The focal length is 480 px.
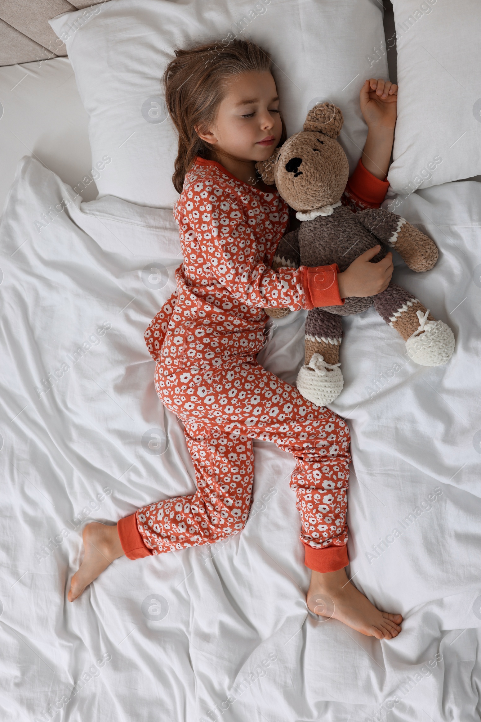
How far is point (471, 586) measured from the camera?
0.92 m

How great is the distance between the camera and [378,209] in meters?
1.01

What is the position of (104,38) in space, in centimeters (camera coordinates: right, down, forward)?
(-34, -81, 120)

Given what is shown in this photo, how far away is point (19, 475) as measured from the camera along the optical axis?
1.16 metres

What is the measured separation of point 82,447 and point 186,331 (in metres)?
0.39

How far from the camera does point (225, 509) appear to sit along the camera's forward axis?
106 cm

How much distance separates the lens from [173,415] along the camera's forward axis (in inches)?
46.7

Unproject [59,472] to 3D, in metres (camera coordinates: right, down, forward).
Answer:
(-0.44, 0.27, 1.17)

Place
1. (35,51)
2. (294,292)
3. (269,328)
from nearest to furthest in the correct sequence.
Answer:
(294,292)
(269,328)
(35,51)

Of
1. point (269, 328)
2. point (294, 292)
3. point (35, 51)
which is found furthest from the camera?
point (35, 51)

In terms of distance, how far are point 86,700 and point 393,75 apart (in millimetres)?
1586

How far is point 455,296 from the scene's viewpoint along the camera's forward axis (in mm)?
985

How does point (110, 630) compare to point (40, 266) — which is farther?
point (40, 266)

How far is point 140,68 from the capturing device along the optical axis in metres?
1.18

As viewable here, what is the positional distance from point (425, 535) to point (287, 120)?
37.2 inches

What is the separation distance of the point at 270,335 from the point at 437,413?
0.42 m

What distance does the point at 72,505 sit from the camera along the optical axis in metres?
1.16

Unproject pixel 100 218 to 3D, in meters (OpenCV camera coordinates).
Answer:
(-0.36, -0.36, 1.22)

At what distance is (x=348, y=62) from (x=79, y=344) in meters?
0.90

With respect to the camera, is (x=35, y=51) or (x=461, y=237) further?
(x=35, y=51)

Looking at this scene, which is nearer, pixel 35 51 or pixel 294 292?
pixel 294 292

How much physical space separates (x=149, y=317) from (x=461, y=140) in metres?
0.79

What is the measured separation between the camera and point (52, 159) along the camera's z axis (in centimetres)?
139
